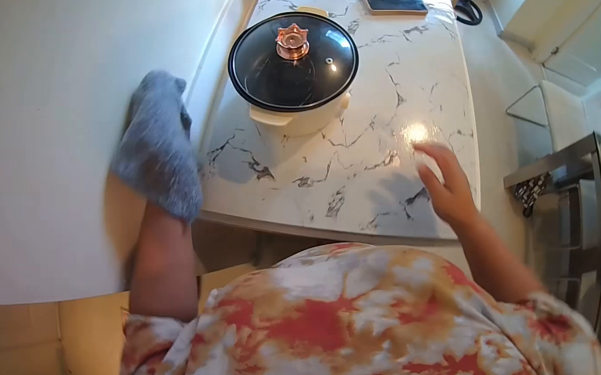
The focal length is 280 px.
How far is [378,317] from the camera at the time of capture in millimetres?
211

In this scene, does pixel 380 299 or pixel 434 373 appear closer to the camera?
pixel 434 373

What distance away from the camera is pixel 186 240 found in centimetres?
34.0

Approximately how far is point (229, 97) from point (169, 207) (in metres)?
0.272

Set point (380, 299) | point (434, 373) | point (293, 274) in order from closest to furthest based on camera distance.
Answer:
1. point (434, 373)
2. point (380, 299)
3. point (293, 274)

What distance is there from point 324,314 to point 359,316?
30mm

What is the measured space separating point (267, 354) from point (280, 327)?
30mm

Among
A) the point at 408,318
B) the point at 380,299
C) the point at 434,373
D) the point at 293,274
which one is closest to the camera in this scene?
the point at 434,373

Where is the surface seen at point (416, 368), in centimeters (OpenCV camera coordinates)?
(8.1, 13.5, 15.6)

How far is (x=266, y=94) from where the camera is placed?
44.5 centimetres

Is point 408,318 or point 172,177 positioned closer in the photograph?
point 408,318

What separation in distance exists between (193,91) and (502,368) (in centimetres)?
56.8

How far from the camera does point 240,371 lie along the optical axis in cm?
17.7

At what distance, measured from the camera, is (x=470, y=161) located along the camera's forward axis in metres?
0.472

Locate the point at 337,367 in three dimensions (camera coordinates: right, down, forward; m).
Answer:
(0.025, 0.137, 0.174)

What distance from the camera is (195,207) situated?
1.131 feet

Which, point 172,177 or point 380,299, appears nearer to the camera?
point 380,299

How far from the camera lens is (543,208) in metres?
1.317

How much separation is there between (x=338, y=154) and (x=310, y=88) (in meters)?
0.126

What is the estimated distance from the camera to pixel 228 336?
0.211m

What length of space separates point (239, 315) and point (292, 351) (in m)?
0.064

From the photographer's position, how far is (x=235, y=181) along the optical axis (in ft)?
1.555

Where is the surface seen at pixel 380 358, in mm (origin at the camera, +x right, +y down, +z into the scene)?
(57, 132, 174)
